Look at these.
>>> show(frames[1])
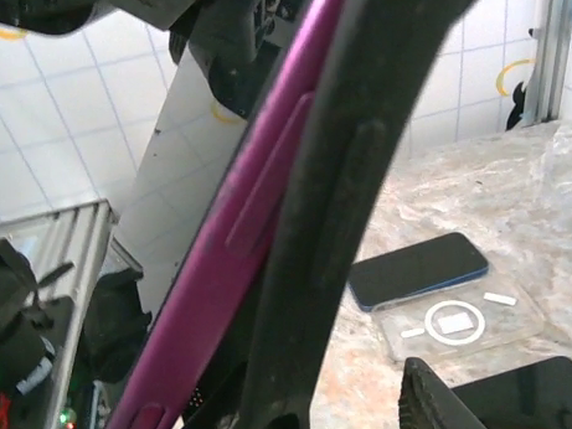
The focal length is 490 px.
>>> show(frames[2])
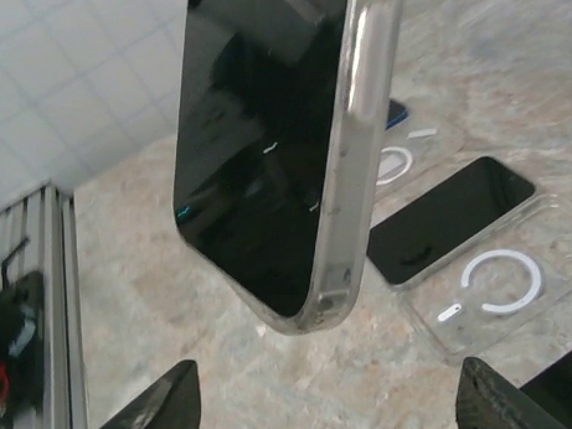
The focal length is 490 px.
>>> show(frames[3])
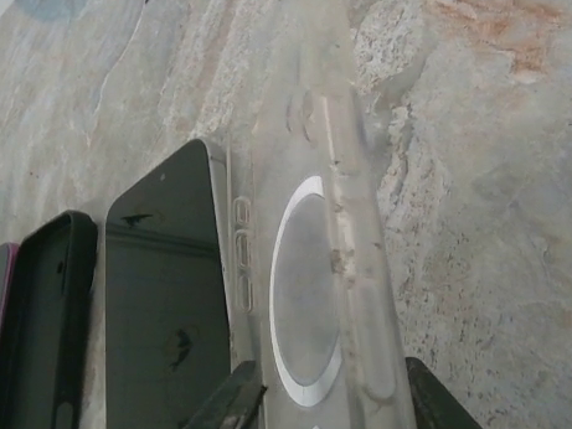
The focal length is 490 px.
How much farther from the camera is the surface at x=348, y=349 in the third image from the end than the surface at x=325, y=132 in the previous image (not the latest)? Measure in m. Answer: 0.37 meters.
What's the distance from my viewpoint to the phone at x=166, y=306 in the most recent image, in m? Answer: 0.17 meters.
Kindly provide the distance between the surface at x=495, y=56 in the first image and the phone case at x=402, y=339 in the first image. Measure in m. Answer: 0.52 meters.
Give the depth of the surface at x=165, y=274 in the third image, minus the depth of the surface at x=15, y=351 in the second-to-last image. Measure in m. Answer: -0.32 meters.
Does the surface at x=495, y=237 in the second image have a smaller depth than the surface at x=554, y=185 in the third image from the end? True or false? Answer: True.
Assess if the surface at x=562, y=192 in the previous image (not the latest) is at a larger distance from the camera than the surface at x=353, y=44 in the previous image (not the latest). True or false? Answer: True.
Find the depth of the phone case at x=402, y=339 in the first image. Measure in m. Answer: 0.45 meters.
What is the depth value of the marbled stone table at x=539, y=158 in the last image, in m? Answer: 0.11 meters.
